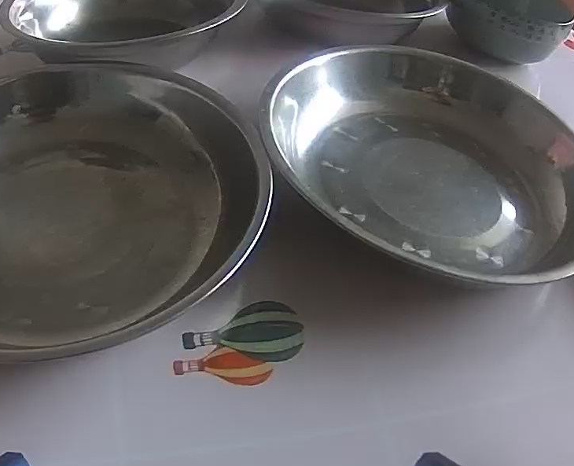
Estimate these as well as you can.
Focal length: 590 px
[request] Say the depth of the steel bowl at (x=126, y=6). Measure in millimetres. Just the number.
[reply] 410
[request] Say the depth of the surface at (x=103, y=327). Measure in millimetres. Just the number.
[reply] 232
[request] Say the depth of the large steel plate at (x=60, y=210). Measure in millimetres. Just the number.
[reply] 280
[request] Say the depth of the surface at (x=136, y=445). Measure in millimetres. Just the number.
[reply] 202
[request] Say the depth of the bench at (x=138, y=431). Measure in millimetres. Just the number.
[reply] 207
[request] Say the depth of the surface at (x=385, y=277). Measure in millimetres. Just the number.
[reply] 276
